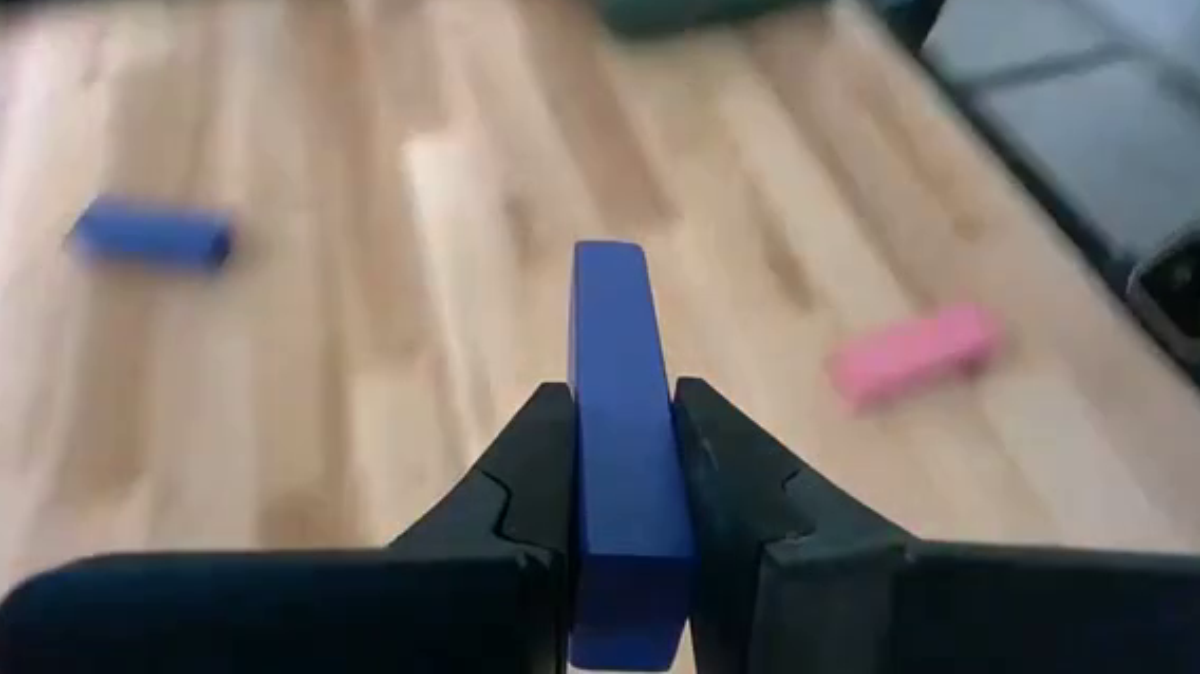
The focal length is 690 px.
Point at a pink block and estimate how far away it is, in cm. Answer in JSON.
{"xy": [926, 347], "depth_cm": 30.1}
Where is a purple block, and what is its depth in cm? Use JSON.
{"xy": [636, 544], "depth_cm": 7.6}
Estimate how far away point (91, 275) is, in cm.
34.1
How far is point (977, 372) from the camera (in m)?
0.31
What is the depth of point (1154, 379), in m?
0.31
